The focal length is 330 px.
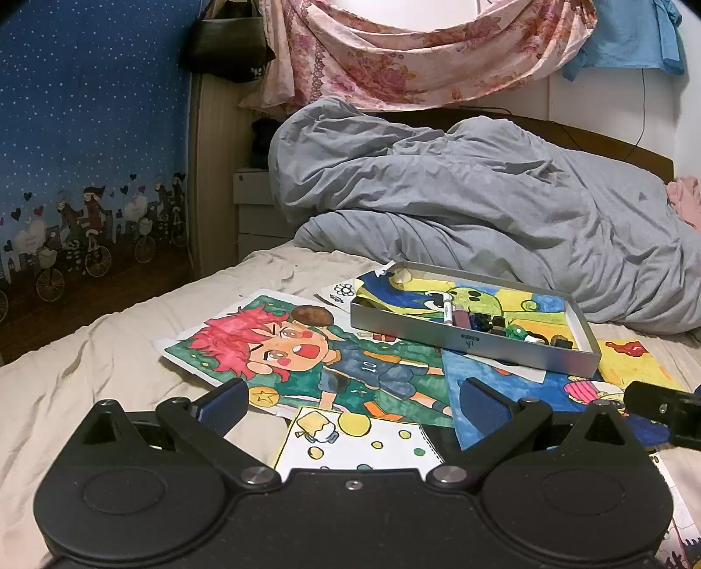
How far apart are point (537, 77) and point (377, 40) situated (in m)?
0.649

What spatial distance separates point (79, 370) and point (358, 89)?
4.303 feet

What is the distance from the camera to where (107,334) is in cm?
35.4

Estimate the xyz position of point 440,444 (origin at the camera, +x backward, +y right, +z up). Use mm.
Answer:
(-252, 72, -121)

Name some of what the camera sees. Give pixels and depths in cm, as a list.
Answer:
- pink floral cloth [416,53]: 94.6 cm
- rectangular metal tin [478,339]: 38.3 cm
- beige bedsheet [88,363]: 28.7 cm
- red-haired cartoon child [307,350]: 38.6 cm
- crumpled grey duvet [482,210]: 62.4 cm

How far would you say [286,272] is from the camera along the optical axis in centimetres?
64.7

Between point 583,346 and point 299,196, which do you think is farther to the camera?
point 299,196

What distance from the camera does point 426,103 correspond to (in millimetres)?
1101

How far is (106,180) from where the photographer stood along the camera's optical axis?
0.666 m

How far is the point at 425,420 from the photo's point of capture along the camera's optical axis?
28.6 cm

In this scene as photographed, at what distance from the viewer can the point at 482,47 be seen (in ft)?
2.986

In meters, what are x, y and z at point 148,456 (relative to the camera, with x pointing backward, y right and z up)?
(-0.057, -0.046, -0.035)

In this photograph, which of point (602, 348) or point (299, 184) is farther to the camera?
point (299, 184)

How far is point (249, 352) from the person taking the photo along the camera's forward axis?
366 millimetres

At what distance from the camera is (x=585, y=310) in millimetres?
506

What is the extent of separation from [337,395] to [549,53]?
1.447 m

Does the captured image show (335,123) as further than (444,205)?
Yes

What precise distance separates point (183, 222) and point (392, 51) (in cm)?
100.5
